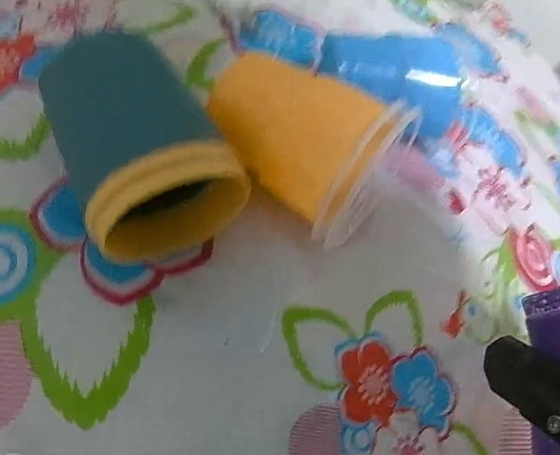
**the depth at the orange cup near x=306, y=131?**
Roughly 17.3 centimetres.

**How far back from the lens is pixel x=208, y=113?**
I'd estimate 19.6 centimetres.

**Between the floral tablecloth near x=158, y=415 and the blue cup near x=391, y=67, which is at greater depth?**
Probably the blue cup.

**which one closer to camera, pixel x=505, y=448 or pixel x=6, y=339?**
Pixel x=6, y=339 is closer.

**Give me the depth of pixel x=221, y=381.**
Roughly 17.1 centimetres.

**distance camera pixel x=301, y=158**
Pixel x=301, y=158 sits about 17.4 centimetres away.

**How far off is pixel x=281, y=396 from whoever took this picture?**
The camera is 17.5 centimetres from pixel x=281, y=396.

